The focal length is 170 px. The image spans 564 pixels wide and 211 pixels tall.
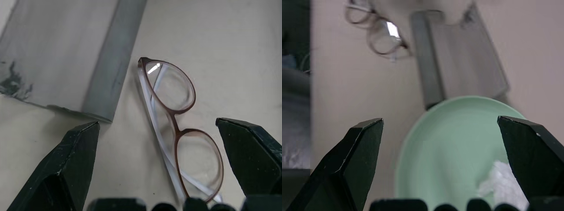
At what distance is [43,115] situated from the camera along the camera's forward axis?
162 millimetres

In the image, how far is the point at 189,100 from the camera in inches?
6.14

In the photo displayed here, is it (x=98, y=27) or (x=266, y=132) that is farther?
(x=98, y=27)

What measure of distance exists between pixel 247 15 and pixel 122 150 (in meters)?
0.181

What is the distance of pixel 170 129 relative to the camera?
0.151 m

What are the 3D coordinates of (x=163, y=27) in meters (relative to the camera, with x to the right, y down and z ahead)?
(0.023, -0.082, 0.177)

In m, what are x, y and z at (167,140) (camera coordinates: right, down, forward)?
(0.023, 0.029, 0.148)

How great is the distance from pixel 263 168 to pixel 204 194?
0.084m

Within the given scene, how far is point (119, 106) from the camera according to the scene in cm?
15.8

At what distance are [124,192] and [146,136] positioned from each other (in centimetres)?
4.9

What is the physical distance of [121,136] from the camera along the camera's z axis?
0.153 metres

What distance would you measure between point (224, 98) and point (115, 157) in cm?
11.0

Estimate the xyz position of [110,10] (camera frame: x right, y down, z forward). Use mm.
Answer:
(-30, -96, 171)

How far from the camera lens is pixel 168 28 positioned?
0.176 meters

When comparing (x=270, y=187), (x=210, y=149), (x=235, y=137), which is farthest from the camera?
(x=210, y=149)

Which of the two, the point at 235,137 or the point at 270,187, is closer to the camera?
the point at 270,187

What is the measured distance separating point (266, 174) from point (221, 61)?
12.3 centimetres

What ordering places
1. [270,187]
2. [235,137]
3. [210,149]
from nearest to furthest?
[270,187] < [235,137] < [210,149]

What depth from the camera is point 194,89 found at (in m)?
0.158

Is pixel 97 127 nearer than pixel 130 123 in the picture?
Yes

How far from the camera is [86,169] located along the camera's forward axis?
3.07 inches

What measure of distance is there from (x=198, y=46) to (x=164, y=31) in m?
0.037

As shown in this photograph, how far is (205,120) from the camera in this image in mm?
151
